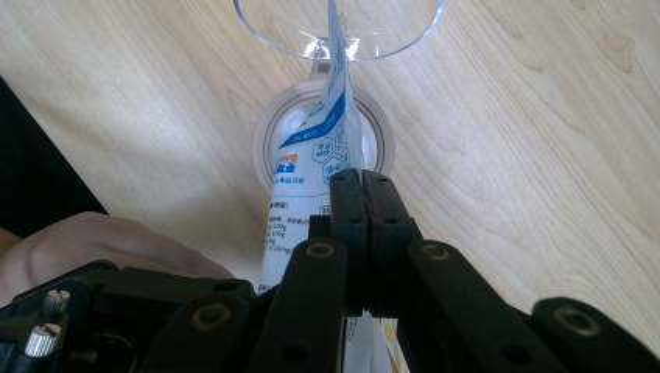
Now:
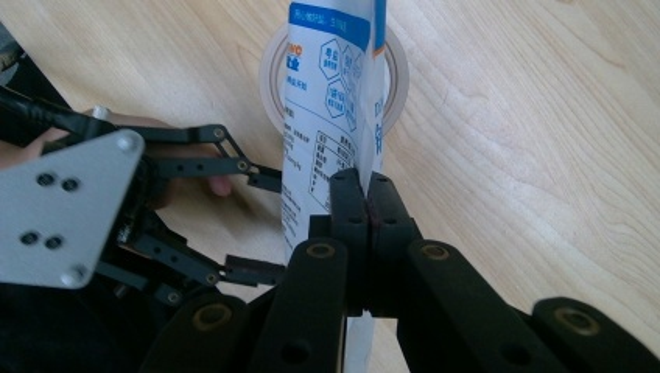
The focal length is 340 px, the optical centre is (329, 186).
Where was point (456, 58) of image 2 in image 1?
[437, 114]
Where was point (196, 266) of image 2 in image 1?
hidden
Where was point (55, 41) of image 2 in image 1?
[37, 71]
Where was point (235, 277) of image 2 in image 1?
hidden
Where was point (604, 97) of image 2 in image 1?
[566, 158]
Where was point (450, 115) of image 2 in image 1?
[429, 168]
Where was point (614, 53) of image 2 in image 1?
[576, 120]
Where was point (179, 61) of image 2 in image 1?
[168, 100]
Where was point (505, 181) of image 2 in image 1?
[476, 231]
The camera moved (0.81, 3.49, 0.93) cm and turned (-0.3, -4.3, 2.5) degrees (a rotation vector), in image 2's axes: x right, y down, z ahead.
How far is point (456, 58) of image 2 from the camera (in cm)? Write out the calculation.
Match in image 1: (437, 114)
Lens distortion: small
With the camera's turn undone = (437, 114) rotated by (0.3, 4.3, -2.5) degrees = (463, 105)
Parallax in y = 105 − 58 = 47 px
Pixels from centre = 105 − 186 = -81 px
Depth = (focal length × move down − pixels from centre × move ahead) ÷ parallax = (340 × 3.49 − (-81) × 0.93) ÷ 47 = (1186.6 − (-75.33)) ÷ 47 = 1261.93 ÷ 47 = 26.8 cm
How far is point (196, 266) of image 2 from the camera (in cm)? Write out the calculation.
Match in image 1: hidden, so can't triangulate
Estimated depth ≈ 18.9 cm
